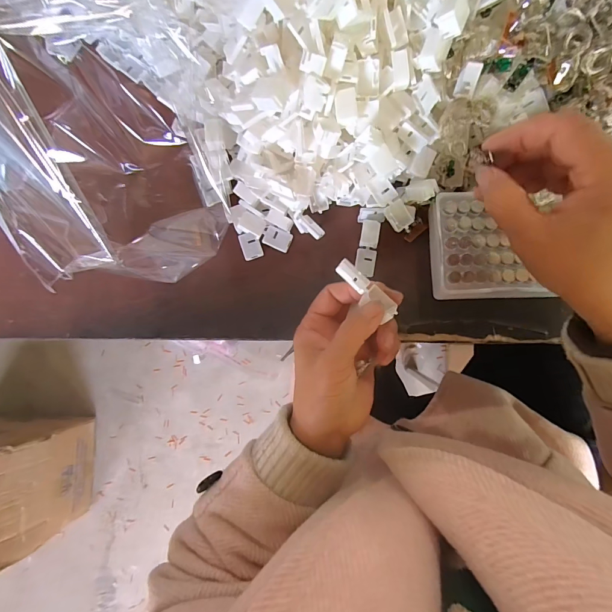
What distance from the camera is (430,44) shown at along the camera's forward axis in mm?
260

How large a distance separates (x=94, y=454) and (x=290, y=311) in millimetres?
1029

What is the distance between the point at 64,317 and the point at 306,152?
0.925ft

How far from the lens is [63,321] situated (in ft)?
1.115

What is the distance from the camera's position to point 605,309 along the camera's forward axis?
0.198 m

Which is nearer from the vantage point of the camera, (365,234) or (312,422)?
(312,422)

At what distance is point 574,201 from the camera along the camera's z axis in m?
0.187

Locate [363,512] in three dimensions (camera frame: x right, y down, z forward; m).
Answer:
(0.038, 0.138, 0.231)

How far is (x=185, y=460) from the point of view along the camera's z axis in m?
1.038

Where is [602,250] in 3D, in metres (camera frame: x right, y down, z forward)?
(0.159, -0.030, 0.185)

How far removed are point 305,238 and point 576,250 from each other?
0.224m

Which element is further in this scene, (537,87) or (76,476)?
(76,476)

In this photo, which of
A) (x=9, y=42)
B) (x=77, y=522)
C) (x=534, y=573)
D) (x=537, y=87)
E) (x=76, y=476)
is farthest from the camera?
(x=77, y=522)

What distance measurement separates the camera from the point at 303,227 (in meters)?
0.335

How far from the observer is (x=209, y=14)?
29.6cm

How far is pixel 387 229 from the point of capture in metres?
0.343

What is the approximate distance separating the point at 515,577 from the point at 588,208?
184mm

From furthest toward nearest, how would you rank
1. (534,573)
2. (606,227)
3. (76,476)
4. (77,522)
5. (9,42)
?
(77,522) > (76,476) > (9,42) > (606,227) > (534,573)

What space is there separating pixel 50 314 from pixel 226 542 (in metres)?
0.267

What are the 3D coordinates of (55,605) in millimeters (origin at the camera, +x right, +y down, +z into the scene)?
(-815, 974, 1126)

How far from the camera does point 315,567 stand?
0.650ft

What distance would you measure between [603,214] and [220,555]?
349 mm

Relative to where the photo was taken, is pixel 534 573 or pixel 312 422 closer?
pixel 534 573
